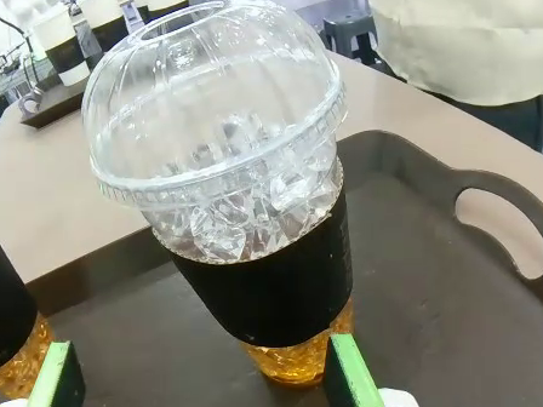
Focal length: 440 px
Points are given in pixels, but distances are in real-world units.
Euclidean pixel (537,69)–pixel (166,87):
57.8 cm
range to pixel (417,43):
58.4 cm
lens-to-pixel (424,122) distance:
39.4 cm
